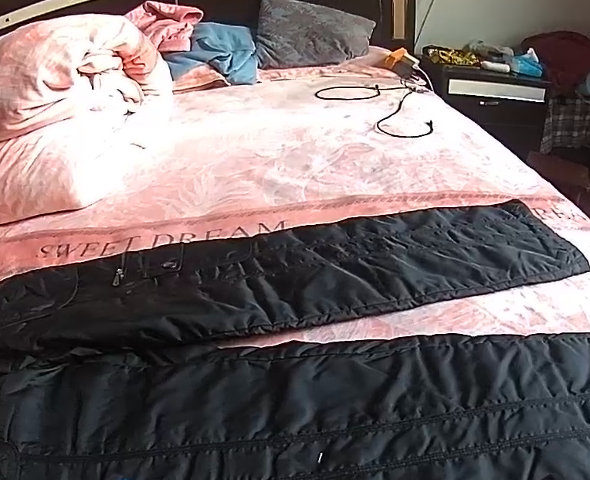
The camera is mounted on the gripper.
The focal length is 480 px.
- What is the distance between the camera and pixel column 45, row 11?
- approx. 170.1 centimetres
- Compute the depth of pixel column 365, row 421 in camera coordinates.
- approx. 39.4 centimetres
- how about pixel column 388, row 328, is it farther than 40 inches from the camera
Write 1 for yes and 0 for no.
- 0
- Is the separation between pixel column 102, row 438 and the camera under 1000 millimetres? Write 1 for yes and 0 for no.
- 1
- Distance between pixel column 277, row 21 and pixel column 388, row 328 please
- approx. 155.5 centimetres
